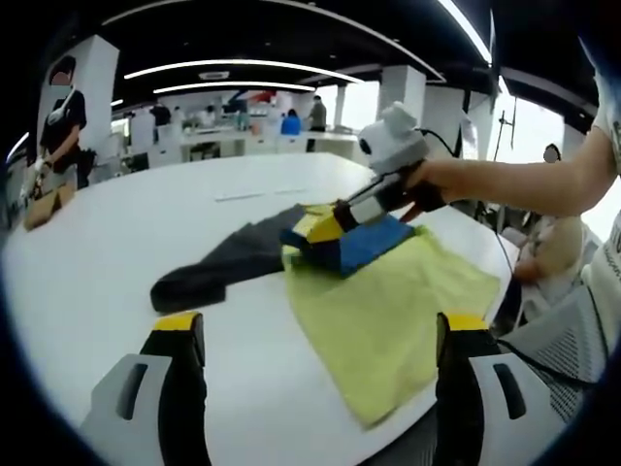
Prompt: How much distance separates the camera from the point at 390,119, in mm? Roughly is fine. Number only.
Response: 193

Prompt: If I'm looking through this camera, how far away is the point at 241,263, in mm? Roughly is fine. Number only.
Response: 280

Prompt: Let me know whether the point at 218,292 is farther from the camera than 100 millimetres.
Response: Yes.

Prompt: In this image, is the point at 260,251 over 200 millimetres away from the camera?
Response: Yes.

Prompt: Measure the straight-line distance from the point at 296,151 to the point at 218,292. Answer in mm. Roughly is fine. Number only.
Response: 2530

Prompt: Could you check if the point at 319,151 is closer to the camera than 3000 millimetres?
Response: No.

